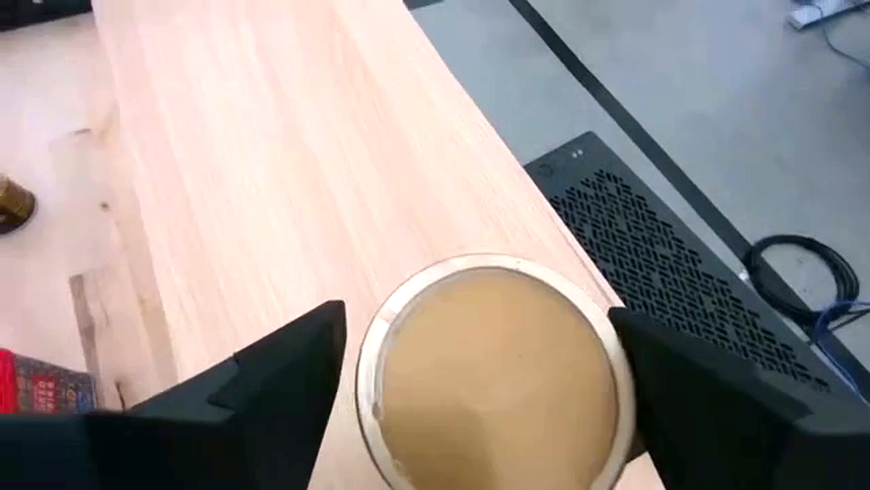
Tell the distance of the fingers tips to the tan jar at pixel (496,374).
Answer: 0.8 inches
